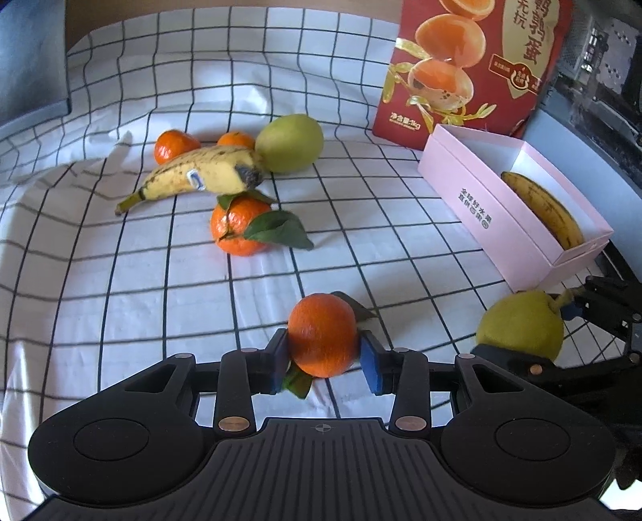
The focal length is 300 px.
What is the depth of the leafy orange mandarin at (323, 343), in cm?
14.0
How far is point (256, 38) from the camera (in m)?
0.298
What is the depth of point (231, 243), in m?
0.191
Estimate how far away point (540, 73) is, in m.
0.274
